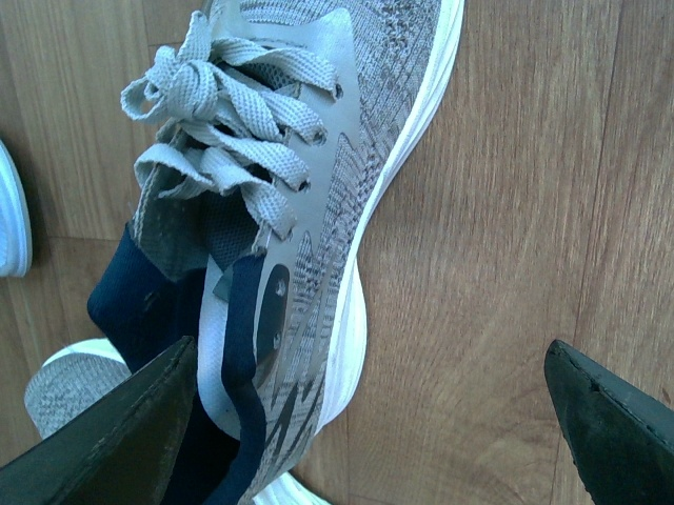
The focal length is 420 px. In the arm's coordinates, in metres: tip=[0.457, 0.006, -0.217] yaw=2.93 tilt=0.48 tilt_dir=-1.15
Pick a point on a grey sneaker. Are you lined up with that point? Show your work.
Grey sneaker: pixel (296, 105)
Spot straight below the gripper: (418, 273)
Gap right in the image ~ -0.023 m
Gap up in the image ~ 0.059 m
Image right, in the arm's axes = (cos(yaw), sin(yaw)) = (cos(2.93), sin(2.93)) = (-0.978, 0.210)
Image up, in the arm's axes = (-sin(yaw), cos(yaw)) = (-0.210, -0.978)
Move = gap right * image right + gap up * image up = -0.023 * (-0.978, 0.210) + 0.059 * (-0.210, -0.978) = (0.010, -0.063) m
New position = tip + move = (0.457, 0.006) + (0.010, -0.063) = (0.467, -0.057) m
Distance to move = sqrt(0.010**2 + (-0.063)**2) = 0.064 m
Lined up (within 0.02 m)? 0.064 >= 0.02, so no
